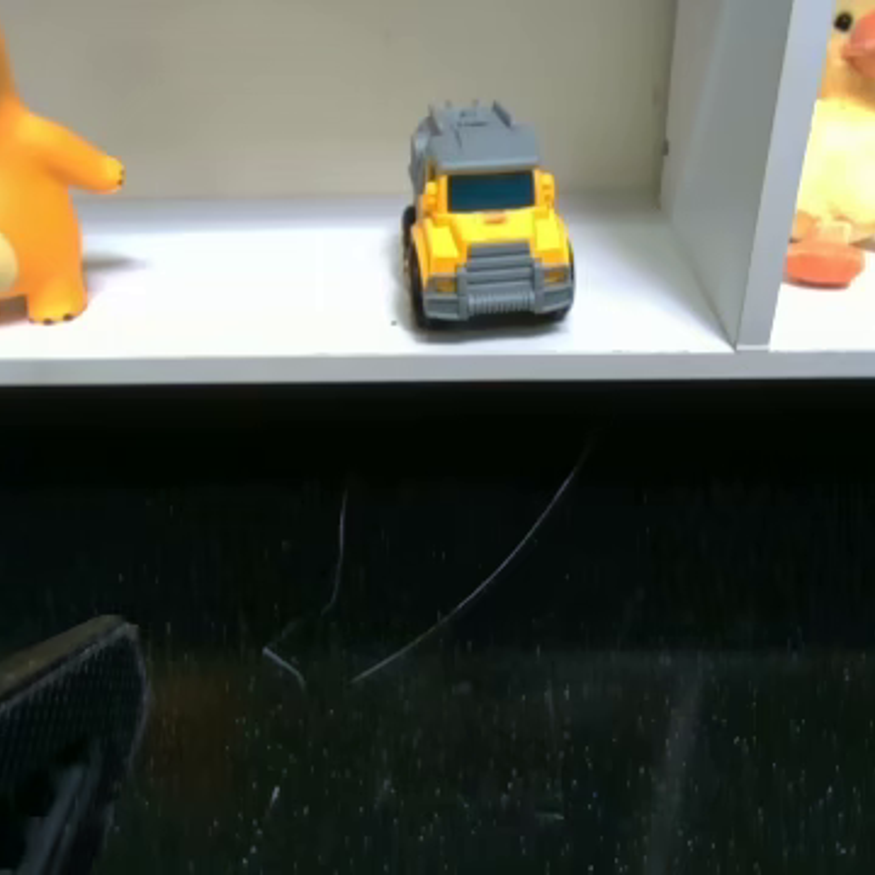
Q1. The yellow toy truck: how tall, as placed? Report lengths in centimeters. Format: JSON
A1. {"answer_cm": 6.9}

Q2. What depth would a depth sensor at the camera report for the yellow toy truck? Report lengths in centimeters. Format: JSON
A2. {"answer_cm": 28.7}

